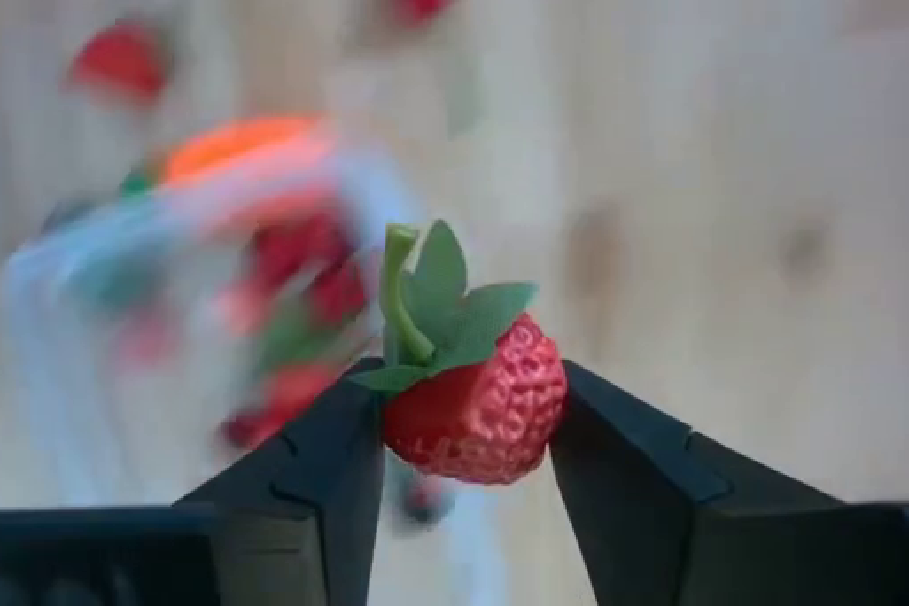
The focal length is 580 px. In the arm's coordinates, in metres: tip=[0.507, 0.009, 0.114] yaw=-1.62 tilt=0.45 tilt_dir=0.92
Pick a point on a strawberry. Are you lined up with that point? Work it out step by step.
Strawberry: at (470, 403)
Spot straight below the gripper: (481, 386)
Error right in the image ≈ 0.006 m
Error up in the image ≈ 0.004 m
Image right, in the arm's axes = (cos(yaw), sin(yaw)) = (cos(-1.62), sin(-1.62)) = (-0.049, -0.999)
Image up, in the arm's axes = (-sin(yaw), cos(yaw)) = (0.999, -0.049)
Move = error right · image right + error up · image up = 0.006 · (-0.049, -0.999) + 0.004 · (0.999, -0.049) = (0.004, -0.006) m
Goal = tip + move = (0.507, 0.009) + (0.004, -0.006) = (0.511, 0.003) m
Length of the move = √(0.004² + (-0.006)²) = 0.007 m
Lined up (within 0.02 m)? 0.007 < 0.02, so yes
